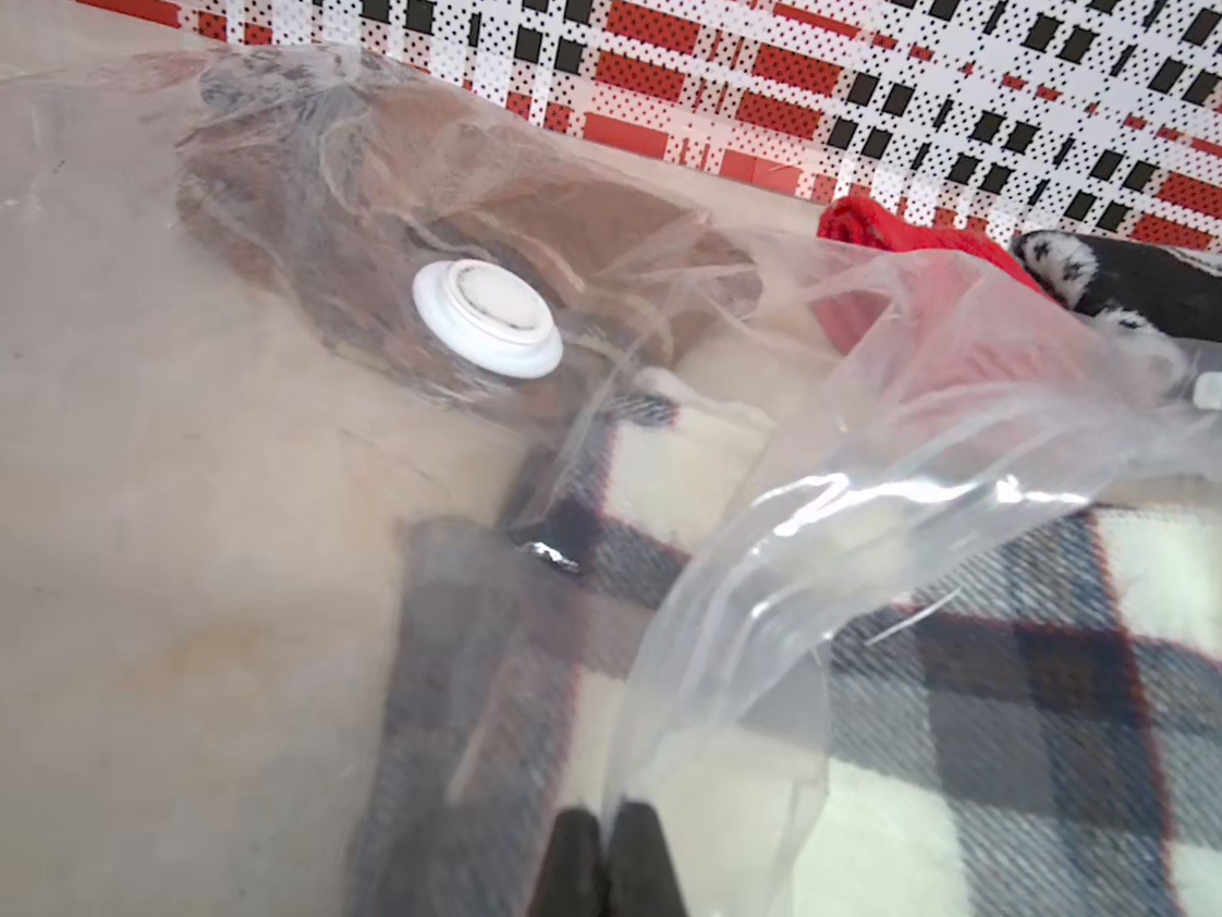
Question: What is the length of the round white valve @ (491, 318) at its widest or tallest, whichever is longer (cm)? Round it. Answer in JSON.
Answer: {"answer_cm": 7}

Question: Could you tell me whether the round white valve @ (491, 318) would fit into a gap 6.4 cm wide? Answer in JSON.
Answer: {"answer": true}

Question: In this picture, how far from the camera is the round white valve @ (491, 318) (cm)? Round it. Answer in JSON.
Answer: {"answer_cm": 28}

